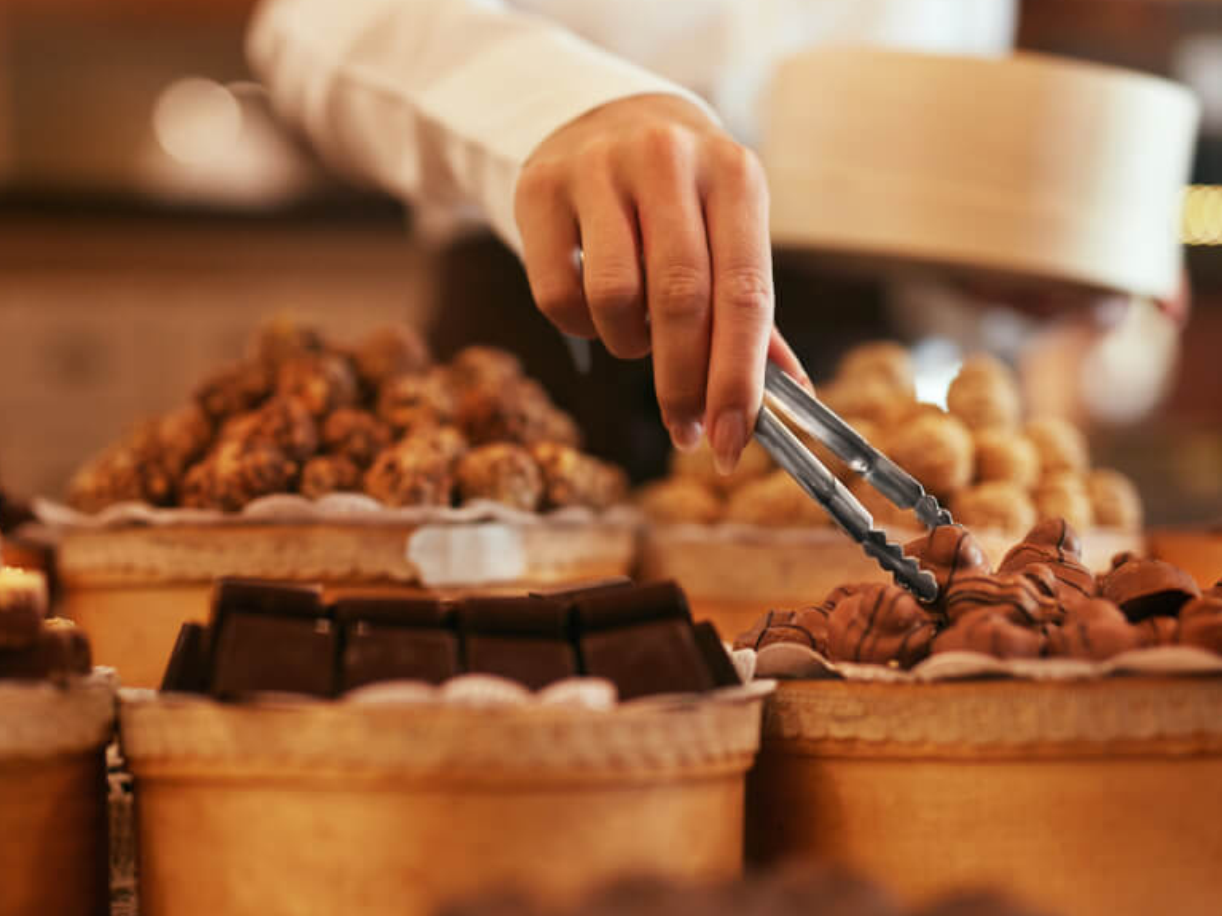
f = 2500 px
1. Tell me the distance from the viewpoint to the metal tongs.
Estimated at 86.2cm.
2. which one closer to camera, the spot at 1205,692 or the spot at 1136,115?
It's the spot at 1205,692.
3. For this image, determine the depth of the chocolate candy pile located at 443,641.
I'd say 75.6cm.
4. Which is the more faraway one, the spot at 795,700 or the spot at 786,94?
I think the spot at 786,94.
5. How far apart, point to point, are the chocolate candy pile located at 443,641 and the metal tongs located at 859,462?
~18.3cm
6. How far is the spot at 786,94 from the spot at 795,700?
roughly 43.2cm
